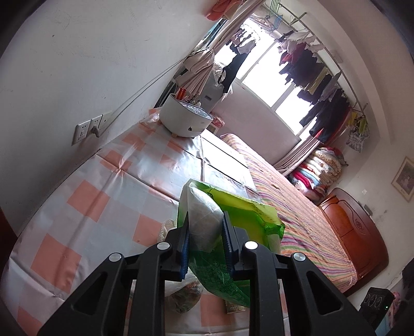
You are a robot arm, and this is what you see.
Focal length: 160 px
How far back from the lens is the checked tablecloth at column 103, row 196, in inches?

about 8.2 in

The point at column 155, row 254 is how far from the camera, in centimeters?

about 6.9 cm

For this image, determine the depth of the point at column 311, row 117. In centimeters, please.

about 208.8 cm

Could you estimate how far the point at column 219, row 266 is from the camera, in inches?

about 3.6 in

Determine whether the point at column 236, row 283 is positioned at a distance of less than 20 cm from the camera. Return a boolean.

true

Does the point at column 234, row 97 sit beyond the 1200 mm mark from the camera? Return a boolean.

true

